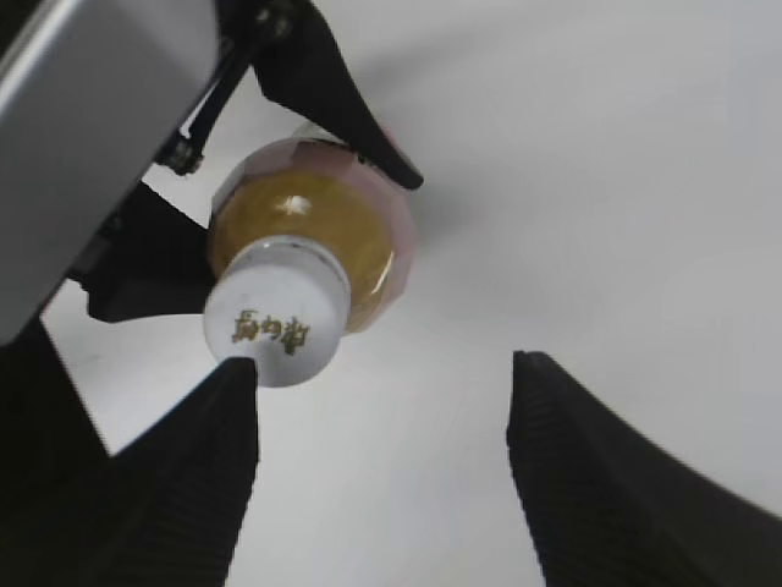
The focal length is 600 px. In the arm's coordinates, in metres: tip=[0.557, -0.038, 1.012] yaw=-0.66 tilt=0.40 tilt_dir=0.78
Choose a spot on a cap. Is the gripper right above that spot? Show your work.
Cap: at (273, 332)
Where the gripper would land: (358, 304)
Offset right in the image: about -0.024 m
Offset up in the image: about 0.013 m, ignoring height (the point only appears below the landing spot because of the viewpoint)
Image right, in the arm's axes = (cos(yaw), sin(yaw)) = (cos(-0.66), sin(-0.66)) = (0.790, -0.613)
Image up, in the arm's axes = (-sin(yaw), cos(yaw)) = (0.613, 0.790)
Move = offset right * image right + offset up * image up = -0.024 * (0.790, -0.613) + 0.013 * (0.613, 0.790) = (-0.011, 0.025) m
New position = tip + move = (0.557, -0.038) + (-0.011, 0.025) = (0.546, -0.013) m
Length of the move = sqrt((-0.011)^2 + 0.025^2) = 0.027 m
Lined up (within 0.02 m)? 0.027 >= 0.02, so no
